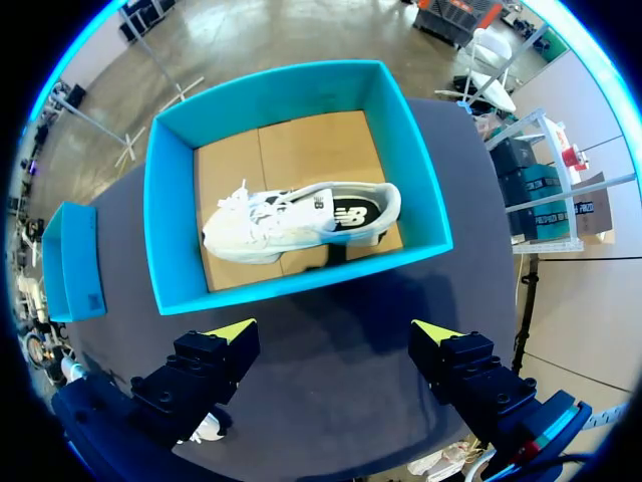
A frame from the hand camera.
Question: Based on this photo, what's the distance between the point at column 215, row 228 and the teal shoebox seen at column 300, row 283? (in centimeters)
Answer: 16.6 cm

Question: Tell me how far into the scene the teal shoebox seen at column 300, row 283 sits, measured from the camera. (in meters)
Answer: 0.206 m

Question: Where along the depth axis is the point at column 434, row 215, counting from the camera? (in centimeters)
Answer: 23.9 cm

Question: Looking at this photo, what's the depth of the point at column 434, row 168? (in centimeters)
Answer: 37.8 cm

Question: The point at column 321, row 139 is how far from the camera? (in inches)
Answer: 13.9 in

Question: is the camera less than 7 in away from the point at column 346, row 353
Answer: Nope

